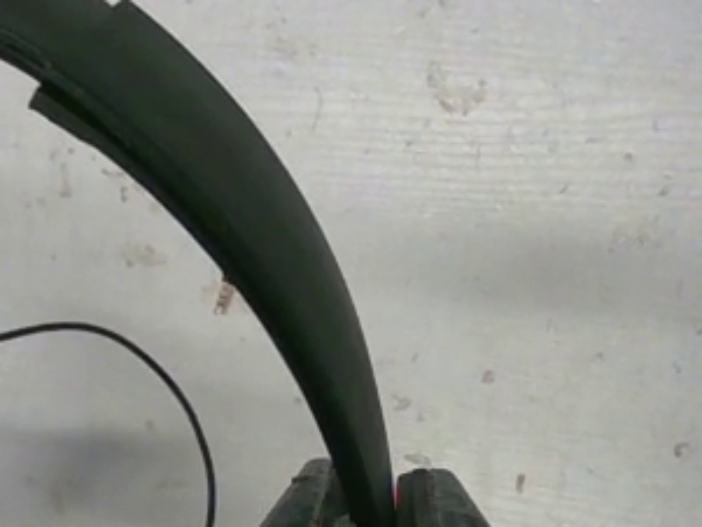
(1) If I'm looking through this camera, how far away is the point at (269,106)? A rough figure will do.
Solution: approximately 42 cm
(2) What is the distance between the camera and the point at (502,36)? A rough figure will do.
Solution: approximately 39 cm
(3) I'm trying to figure out if the point at (236,481) or the point at (362,439) is closer to the camera. Which?
Solution: the point at (362,439)
